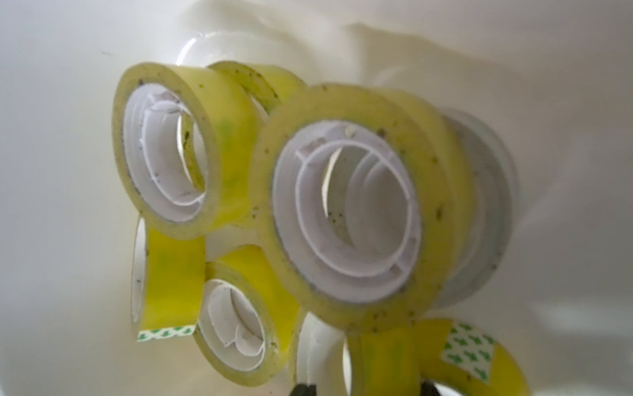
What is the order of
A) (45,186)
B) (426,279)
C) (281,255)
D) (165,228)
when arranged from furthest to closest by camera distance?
1. (45,186)
2. (165,228)
3. (281,255)
4. (426,279)

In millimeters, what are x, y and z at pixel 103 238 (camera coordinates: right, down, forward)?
(-85, 15, 149)

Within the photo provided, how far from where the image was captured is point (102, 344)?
154 mm

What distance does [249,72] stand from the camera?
0.323ft

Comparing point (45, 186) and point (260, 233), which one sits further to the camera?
point (45, 186)

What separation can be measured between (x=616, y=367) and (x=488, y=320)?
0.103ft

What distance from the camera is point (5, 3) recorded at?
9.5 centimetres

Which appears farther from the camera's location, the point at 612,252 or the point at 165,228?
the point at 165,228

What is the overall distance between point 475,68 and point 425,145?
0.127 feet

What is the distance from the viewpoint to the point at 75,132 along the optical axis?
0.13 meters

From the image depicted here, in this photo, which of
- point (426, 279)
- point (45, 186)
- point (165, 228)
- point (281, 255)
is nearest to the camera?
point (426, 279)

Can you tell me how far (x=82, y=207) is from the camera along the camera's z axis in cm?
13.9

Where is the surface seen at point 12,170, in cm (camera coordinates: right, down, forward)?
(-9.4, -0.8, 12.0)

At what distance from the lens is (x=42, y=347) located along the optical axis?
0.463 ft

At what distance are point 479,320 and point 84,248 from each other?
5.80 inches

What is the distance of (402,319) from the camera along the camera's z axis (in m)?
0.07

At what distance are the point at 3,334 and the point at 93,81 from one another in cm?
8.9

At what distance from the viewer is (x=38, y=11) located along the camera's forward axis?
0.329 ft

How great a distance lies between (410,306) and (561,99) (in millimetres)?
57

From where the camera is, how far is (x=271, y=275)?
12.4 cm

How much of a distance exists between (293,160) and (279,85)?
0.03m

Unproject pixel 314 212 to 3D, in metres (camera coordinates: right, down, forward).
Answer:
(0.000, 0.003, 0.082)
